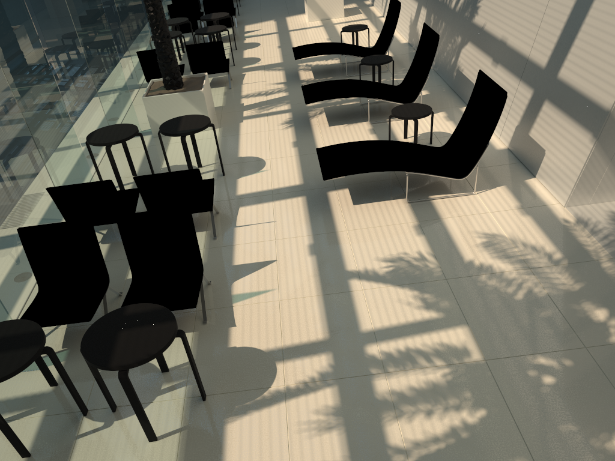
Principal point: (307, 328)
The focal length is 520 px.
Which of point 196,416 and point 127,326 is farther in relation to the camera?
point 196,416

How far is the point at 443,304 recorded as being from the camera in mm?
4835

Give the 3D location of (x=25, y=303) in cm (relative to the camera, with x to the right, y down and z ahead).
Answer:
(-296, -26, 550)

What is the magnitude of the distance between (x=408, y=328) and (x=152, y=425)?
7.57ft

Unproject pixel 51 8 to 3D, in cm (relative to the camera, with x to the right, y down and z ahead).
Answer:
(-348, -435, 713)

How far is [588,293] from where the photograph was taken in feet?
15.6

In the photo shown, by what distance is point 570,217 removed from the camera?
18.8 ft

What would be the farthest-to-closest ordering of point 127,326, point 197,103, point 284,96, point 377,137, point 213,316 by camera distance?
point 284,96, point 197,103, point 377,137, point 213,316, point 127,326

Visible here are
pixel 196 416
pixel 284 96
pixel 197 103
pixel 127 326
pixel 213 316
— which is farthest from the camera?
pixel 284 96

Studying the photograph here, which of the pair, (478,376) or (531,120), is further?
(531,120)

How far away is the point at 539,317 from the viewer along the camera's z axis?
4.57 m

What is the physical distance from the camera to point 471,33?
8465mm

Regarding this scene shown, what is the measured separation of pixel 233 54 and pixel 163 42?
185 inches

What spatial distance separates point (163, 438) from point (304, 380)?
1.19 metres

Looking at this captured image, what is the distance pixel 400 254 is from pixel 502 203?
1565 mm

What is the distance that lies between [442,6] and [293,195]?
19.5 feet

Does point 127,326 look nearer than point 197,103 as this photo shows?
Yes

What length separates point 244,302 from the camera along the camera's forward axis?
5.15 meters

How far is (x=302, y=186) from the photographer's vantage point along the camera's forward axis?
692cm

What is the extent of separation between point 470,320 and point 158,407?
2766 millimetres

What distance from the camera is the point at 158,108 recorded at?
28.0 feet

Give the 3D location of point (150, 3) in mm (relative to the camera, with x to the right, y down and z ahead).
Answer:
(-2373, -4898, 7911)

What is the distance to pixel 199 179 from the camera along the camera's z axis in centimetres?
565
